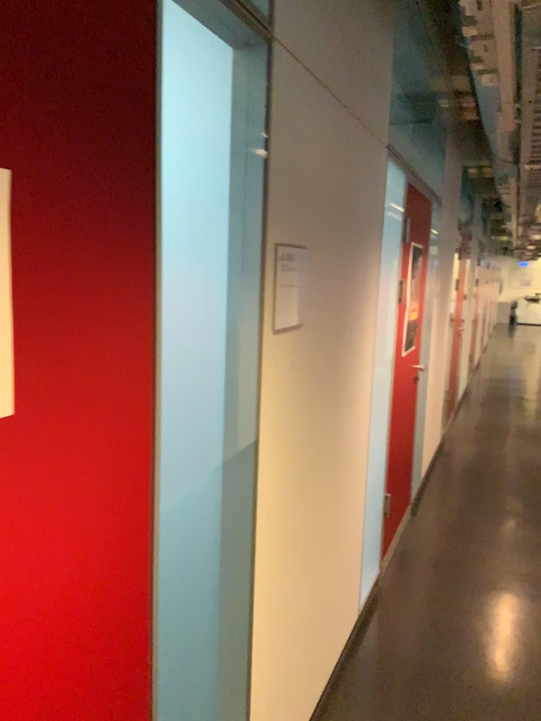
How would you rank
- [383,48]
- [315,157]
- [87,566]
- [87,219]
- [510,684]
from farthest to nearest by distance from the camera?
[510,684], [383,48], [315,157], [87,566], [87,219]

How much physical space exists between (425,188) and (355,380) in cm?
232

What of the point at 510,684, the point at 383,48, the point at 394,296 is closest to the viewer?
the point at 383,48

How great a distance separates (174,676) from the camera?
4.45 feet

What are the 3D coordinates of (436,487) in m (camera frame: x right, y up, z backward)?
(1.32, -1.06, -4.78)

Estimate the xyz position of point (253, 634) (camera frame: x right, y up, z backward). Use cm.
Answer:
(-4, -73, -158)

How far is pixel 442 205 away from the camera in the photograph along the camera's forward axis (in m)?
4.55

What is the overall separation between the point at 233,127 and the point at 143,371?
0.72 metres

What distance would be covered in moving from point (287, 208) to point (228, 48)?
386 mm

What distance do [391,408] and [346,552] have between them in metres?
1.01

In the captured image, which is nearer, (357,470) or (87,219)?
(87,219)

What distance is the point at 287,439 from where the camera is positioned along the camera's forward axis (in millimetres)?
1696

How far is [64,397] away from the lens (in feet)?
2.63

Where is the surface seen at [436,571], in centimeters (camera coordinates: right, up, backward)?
(93, -122, -337)

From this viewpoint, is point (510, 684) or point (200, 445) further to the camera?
point (510, 684)

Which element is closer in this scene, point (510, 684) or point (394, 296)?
point (510, 684)

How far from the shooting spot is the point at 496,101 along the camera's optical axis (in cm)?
233

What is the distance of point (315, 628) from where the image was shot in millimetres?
2074

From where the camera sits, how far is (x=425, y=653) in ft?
8.68

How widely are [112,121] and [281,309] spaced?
769 millimetres

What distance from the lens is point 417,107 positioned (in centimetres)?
424

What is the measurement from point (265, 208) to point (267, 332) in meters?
0.29

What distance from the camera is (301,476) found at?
72.1 inches
